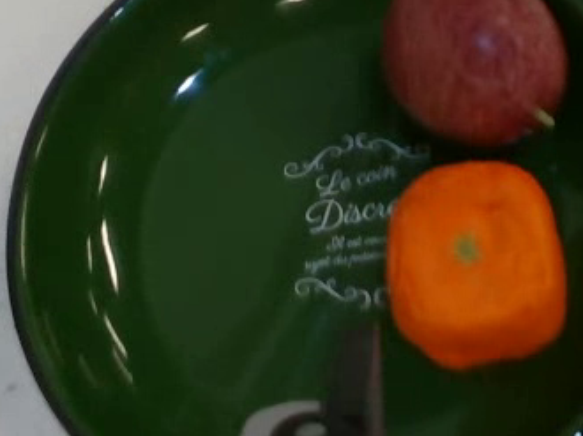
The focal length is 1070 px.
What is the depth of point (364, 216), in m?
0.380
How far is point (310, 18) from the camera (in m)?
0.407
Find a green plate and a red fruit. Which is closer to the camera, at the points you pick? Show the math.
Green plate: pixel (221, 150), depth ~ 39.5 cm
Red fruit: pixel (476, 59), depth ~ 33.9 cm
Depths: 33.9 < 39.5
Closer: red fruit
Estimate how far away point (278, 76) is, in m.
0.403
